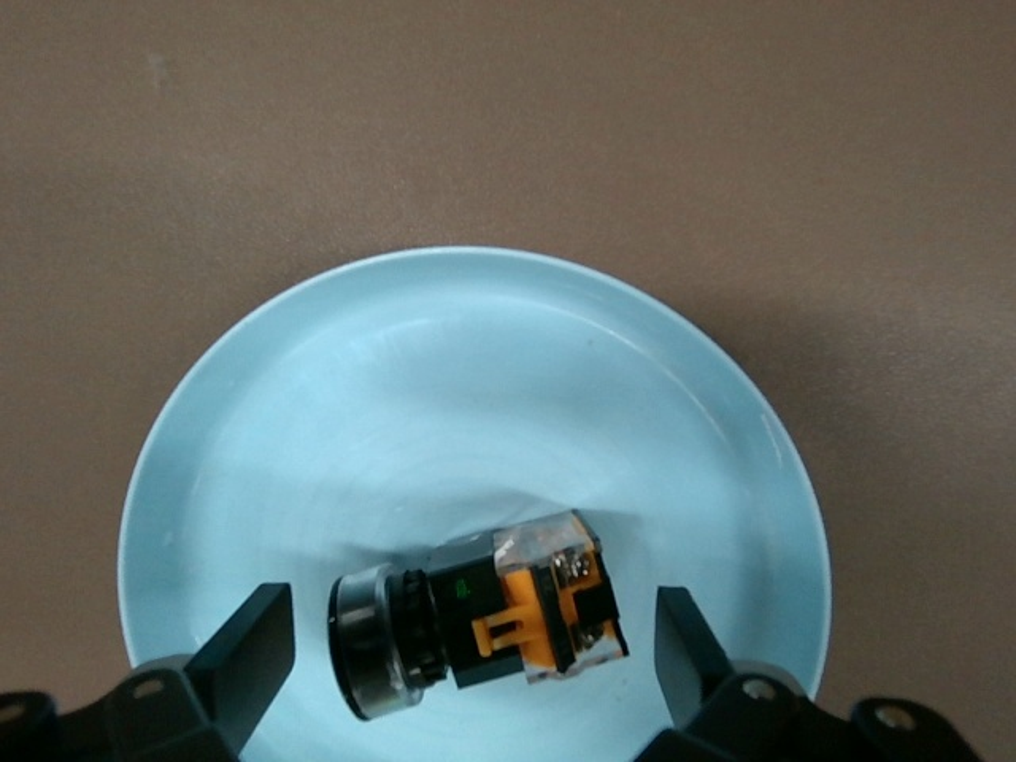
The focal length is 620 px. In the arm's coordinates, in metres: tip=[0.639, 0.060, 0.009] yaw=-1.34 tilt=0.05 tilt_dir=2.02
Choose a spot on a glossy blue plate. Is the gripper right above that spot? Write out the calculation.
Glossy blue plate: pixel (477, 365)
Where the gripper would land: (474, 620)
Error right in the image ≈ 0.001 m
Error up in the image ≈ 0.067 m
Image right, in the arm's axes = (cos(yaw), sin(yaw)) = (cos(-1.34), sin(-1.34)) = (0.229, -0.973)
Image up, in the arm's axes = (-sin(yaw), cos(yaw)) = (0.973, 0.229)
Move = error right × image right + error up × image up = 0.001 × (0.229, -0.973) + 0.067 × (0.973, 0.229) = (0.065, 0.014) m
New position = tip + move = (0.639, 0.060) + (0.065, 0.014) = (0.704, 0.074) m
Length of the move = √(0.065² + 0.014²) = 0.066 m
Lined up (within 0.02 m)? 0.066 ≥ 0.02, so no
